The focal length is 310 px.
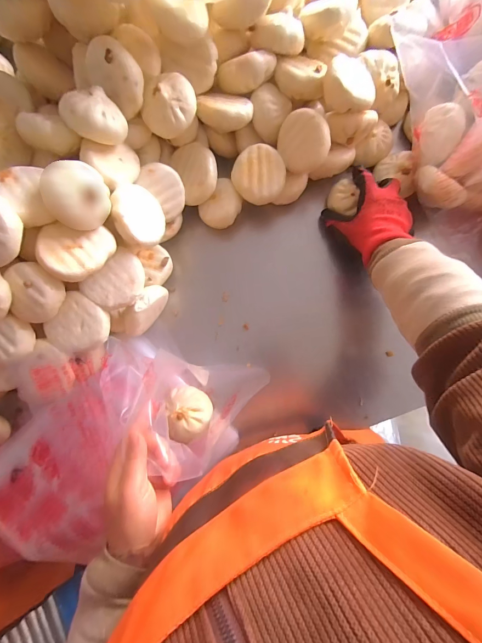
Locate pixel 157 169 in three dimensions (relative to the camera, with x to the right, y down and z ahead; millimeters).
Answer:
(-115, -210, 436)

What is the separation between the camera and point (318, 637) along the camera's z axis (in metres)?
0.15

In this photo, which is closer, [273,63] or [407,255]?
[407,255]

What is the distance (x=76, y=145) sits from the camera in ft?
1.28

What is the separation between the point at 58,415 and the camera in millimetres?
436

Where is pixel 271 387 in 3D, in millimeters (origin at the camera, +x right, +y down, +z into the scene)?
(59, 127, 608)

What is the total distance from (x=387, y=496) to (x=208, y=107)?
47.9cm

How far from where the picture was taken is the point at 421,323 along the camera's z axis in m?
0.33

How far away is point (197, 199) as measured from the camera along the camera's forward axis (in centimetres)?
47.8

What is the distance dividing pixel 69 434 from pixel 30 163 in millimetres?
379

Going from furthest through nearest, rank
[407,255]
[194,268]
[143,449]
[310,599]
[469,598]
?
[194,268] > [407,255] > [143,449] > [310,599] > [469,598]

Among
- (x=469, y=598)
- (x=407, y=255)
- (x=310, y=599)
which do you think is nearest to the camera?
(x=469, y=598)

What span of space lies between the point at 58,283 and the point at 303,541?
14.43 inches

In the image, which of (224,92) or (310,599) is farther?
(224,92)

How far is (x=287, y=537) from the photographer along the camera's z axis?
188 millimetres

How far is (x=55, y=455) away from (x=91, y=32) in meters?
0.57

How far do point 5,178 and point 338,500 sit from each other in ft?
1.48

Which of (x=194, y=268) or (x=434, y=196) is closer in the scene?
(x=434, y=196)

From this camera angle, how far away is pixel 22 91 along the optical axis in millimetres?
426

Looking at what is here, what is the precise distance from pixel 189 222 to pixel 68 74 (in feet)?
0.81

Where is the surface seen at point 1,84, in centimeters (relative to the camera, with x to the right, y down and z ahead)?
(-31.2, -30.8, 40.9)

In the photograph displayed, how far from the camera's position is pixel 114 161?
1.305 ft

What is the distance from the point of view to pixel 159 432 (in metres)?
0.33
